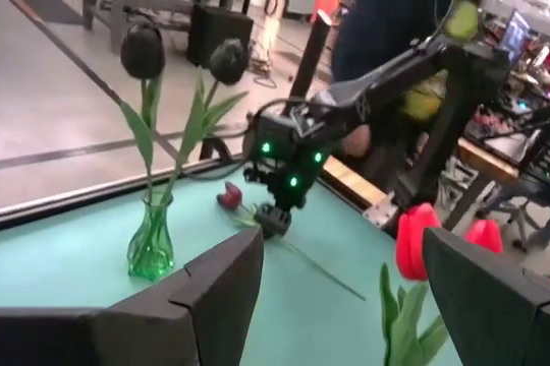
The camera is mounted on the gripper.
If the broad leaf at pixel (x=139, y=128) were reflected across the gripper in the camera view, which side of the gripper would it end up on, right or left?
right
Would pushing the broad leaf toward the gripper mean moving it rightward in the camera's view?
yes
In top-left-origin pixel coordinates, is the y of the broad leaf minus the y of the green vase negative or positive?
negative
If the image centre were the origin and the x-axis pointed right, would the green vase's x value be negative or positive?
negative
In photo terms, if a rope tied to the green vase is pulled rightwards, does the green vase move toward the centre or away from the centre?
toward the centre
